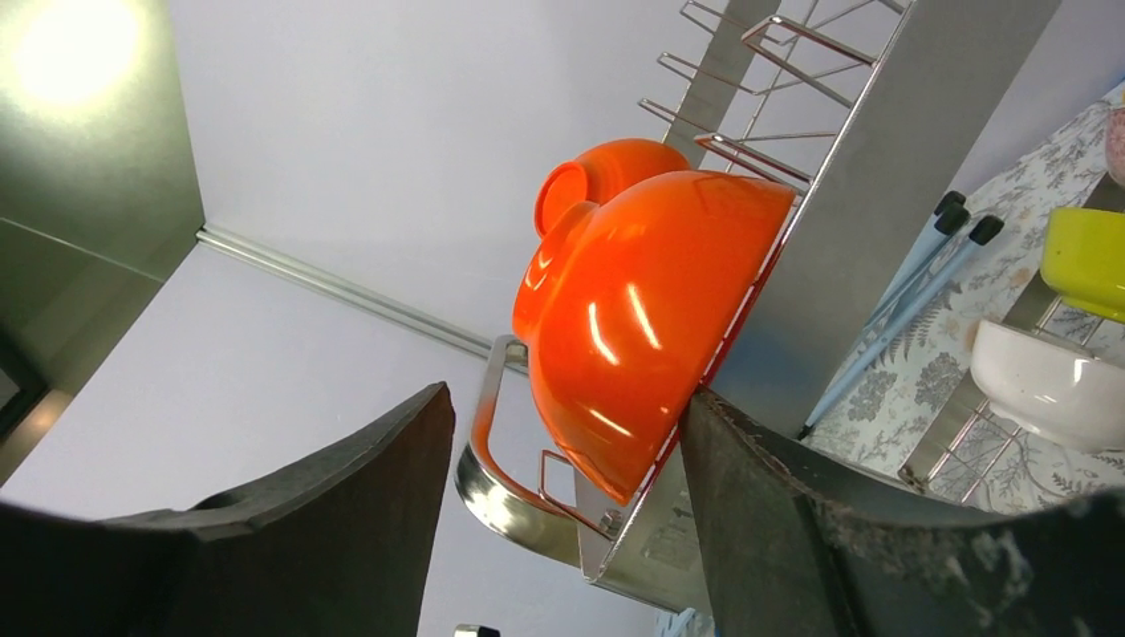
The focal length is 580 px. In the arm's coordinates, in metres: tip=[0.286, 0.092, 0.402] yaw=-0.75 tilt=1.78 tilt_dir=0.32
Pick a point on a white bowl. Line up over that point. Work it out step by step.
White bowl: at (1052, 388)
Where the gripper would land: (593, 407)
Offset right in the picture: about 0.044 m
Offset up in the picture: about 0.151 m
Picture right, in the arm's axes = (cos(yaw), sin(yaw)) = (cos(-0.75), sin(-0.75)) = (0.732, -0.682)
Picture up, in the arm's axes = (-sin(yaw), cos(yaw)) = (0.682, 0.732)
Move = offset right * picture right + offset up * picture up = 0.044 * (0.732, -0.682) + 0.151 * (0.682, 0.732) = (0.135, 0.081) m
New position = tip + move = (0.286, 0.092) + (0.135, 0.081) = (0.421, 0.173) m
Distance to move = sqrt(0.135^2 + 0.081^2) = 0.157 m
Already lined up (within 0.02 m)? 0.157 >= 0.02, so no
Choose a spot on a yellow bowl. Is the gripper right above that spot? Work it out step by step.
Yellow bowl: at (1084, 251)
Where the gripper would land: (593, 407)
Offset right in the picture: about 0.116 m
Offset up in the picture: about 0.178 m
Picture right, in the arm's axes = (cos(yaw), sin(yaw)) = (cos(-0.75), sin(-0.75)) = (0.732, -0.682)
Picture up, in the arm's axes = (-sin(yaw), cos(yaw)) = (0.682, 0.732)
Move = offset right * picture right + offset up * picture up = 0.116 * (0.732, -0.682) + 0.178 * (0.682, 0.732) = (0.206, 0.051) m
New position = tip + move = (0.286, 0.092) + (0.206, 0.051) = (0.492, 0.143) m
Distance to move = sqrt(0.206^2 + 0.051^2) = 0.212 m
Lined up (within 0.02 m)? 0.212 >= 0.02, so no
